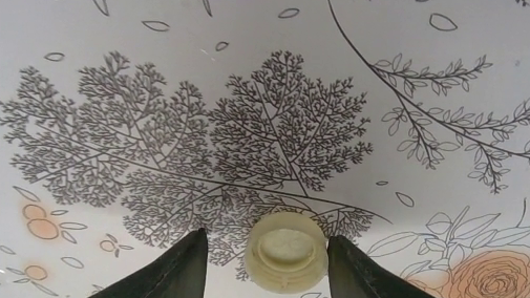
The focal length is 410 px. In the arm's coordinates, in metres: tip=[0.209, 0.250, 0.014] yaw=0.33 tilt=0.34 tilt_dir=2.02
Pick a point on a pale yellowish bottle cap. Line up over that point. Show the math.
Pale yellowish bottle cap: pixel (285, 250)
Spot straight below the gripper: (266, 241)
Gap right in the picture ≈ 0.008 m
Gap up in the picture ≈ -0.003 m
Picture right, in the arm's axes = (cos(yaw), sin(yaw)) = (cos(0.33), sin(0.33)) = (0.946, 0.324)
Picture up, in the arm's axes = (-sin(yaw), cos(yaw)) = (-0.324, 0.946)
Move = gap right × picture right + gap up × picture up = 0.008 × (0.946, 0.324) + (-0.003) × (-0.324, 0.946) = (0.009, 0.000) m
Goal = tip + move = (0.209, 0.250) + (0.009, 0.000) = (0.218, 0.250) m
Length of the move = √(0.009² + 0.000²) = 0.009 m
Already lined up (within 0.02 m)? 0.009 < 0.02, so yes
